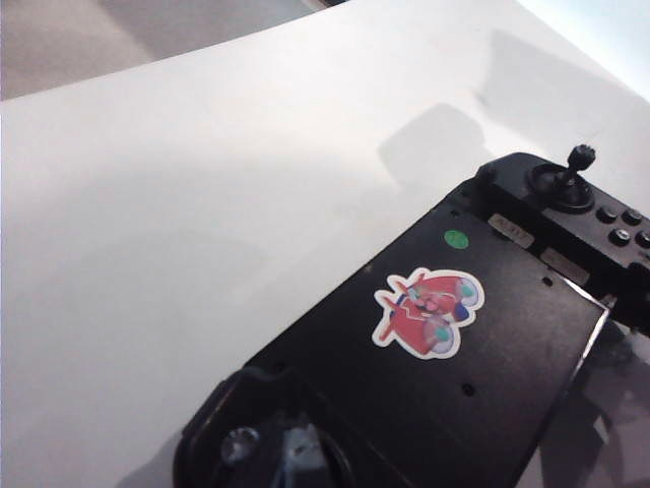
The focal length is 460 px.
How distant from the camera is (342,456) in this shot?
123 millimetres

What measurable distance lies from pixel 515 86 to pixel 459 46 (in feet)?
0.17

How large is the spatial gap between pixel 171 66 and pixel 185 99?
0.97 inches

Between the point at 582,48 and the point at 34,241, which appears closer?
the point at 34,241

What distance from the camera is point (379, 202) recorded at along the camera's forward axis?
0.23 meters

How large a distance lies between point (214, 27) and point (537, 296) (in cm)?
157.7

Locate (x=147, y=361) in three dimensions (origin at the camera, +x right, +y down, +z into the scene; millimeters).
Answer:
(-63, 40, 157)

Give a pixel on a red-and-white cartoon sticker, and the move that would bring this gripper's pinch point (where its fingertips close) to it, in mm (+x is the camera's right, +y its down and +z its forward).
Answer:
(429, 311), offset (44, -14, 71)

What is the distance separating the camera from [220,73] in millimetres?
249

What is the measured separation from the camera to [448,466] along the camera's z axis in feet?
0.44

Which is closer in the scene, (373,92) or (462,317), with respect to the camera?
(462,317)

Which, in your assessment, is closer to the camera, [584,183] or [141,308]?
[141,308]

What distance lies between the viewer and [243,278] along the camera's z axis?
185 millimetres

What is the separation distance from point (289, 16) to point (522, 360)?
1.73m

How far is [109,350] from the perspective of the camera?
0.511 feet

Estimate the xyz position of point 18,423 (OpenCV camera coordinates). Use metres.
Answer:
(-0.094, 0.053, 0.137)

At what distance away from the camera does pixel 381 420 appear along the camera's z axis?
0.14 meters

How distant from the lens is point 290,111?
0.25 meters
